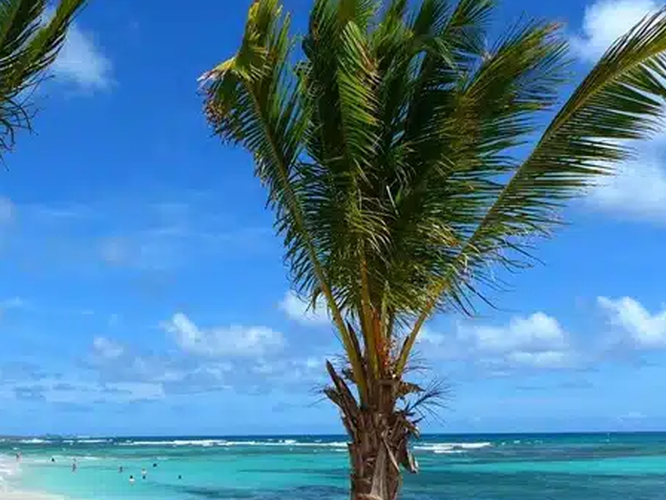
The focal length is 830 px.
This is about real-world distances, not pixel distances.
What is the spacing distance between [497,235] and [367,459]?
88.8 inches

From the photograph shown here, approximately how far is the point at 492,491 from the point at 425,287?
29.7 metres

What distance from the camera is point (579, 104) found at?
689 cm

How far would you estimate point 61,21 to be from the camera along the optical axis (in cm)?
740

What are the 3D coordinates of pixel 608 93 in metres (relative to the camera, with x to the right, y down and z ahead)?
(2.18, -1.25, 6.77)

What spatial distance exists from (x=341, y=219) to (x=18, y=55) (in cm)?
329

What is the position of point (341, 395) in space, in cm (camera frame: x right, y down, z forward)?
(7, 130, 751)

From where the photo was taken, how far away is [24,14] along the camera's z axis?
287 inches

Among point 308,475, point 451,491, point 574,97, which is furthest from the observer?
point 308,475

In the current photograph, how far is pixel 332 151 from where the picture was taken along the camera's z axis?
747 cm

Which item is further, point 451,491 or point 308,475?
point 308,475

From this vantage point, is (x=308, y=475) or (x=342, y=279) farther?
(x=308, y=475)

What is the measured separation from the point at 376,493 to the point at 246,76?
372cm

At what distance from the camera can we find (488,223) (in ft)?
24.2

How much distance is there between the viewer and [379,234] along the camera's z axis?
24.0 feet

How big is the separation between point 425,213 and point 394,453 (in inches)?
83.7

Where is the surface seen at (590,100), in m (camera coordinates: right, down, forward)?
(2.06, -1.20, 6.84)

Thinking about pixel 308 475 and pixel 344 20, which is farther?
pixel 308 475

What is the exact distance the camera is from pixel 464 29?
7598mm

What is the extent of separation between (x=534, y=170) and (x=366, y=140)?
1.45 metres

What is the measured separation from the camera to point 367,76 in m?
7.22

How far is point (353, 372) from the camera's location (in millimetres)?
7587

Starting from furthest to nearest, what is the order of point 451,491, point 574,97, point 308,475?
1. point 308,475
2. point 451,491
3. point 574,97
